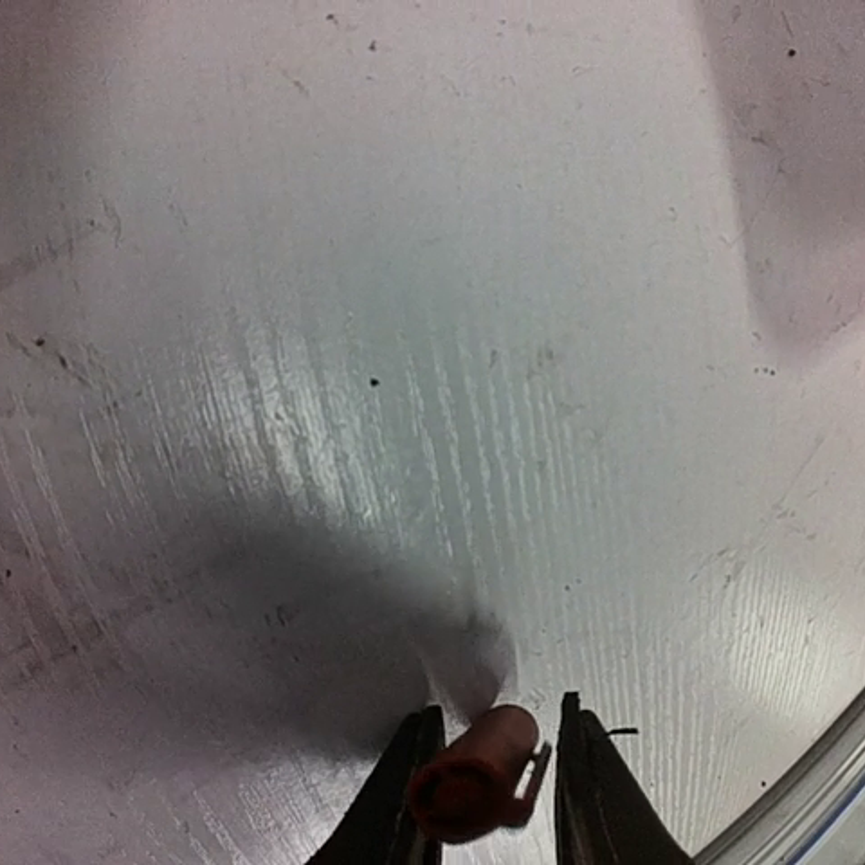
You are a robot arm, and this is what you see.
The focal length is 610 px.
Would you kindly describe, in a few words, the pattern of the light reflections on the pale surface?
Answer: Fine, wavy parallel streaks
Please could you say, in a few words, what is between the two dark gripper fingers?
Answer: A small reddish object with a clip
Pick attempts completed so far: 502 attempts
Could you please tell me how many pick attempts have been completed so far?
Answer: 502 attempts
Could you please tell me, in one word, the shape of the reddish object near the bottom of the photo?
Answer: Cylindrical
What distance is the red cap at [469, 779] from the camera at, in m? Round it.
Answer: ~0.07 m
